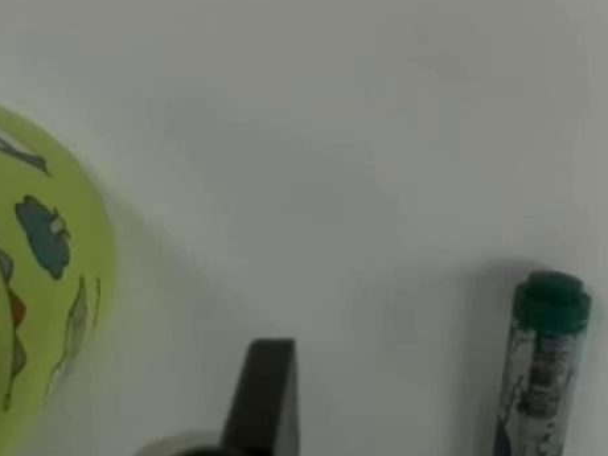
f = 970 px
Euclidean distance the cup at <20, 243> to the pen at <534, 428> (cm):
13.7
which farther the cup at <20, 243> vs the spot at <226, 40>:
spot at <226, 40>
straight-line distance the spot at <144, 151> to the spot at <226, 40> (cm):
3.6
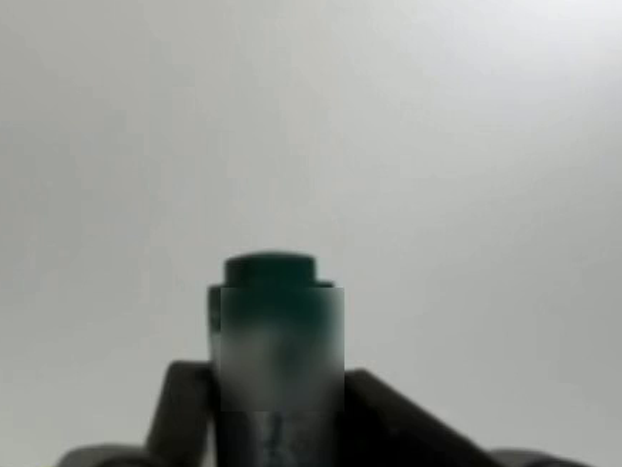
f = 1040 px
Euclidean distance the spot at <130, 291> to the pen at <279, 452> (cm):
17.1
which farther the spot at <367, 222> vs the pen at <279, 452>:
spot at <367, 222>
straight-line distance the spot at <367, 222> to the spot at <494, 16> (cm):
14.1
